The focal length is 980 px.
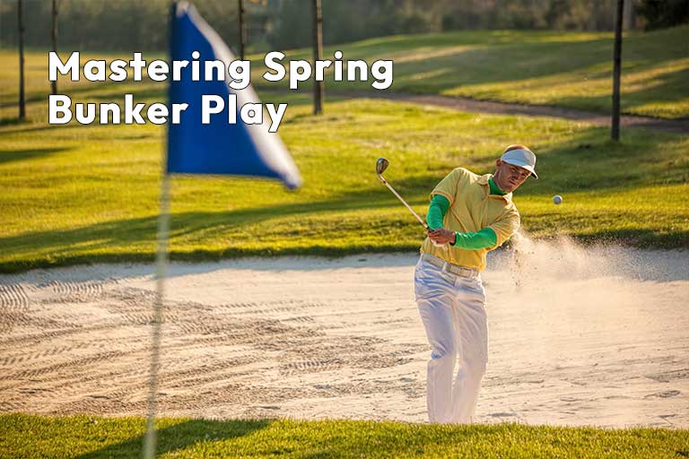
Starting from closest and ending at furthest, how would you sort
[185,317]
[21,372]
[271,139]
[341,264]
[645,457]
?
[271,139], [645,457], [21,372], [185,317], [341,264]

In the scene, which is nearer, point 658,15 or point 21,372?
point 21,372

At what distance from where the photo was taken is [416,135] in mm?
31422

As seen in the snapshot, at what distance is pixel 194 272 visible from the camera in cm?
1545

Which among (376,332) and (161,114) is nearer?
(376,332)

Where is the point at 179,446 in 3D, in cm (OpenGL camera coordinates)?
(-135, -178, -801)

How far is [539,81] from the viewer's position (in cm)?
4703

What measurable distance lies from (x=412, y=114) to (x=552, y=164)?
15.1 metres

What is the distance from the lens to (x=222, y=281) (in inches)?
585

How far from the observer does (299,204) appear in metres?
21.3

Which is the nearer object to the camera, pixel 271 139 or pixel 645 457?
pixel 271 139

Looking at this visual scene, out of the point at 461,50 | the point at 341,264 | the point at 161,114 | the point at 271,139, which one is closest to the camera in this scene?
the point at 271,139

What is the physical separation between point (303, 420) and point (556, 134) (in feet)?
74.2

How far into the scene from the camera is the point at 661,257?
1516cm

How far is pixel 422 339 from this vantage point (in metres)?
12.0

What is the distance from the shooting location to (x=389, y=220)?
706 inches

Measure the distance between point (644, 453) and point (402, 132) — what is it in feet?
83.6

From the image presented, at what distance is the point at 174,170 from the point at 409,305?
7654 mm

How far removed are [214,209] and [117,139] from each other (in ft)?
47.9

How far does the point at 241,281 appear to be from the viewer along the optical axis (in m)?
14.9

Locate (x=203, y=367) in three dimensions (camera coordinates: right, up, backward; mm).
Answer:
(-1591, -1551, -11031)

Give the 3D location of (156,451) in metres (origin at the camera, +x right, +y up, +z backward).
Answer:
(-1.51, -1.79, -7.88)

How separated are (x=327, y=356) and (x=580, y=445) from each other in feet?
13.3
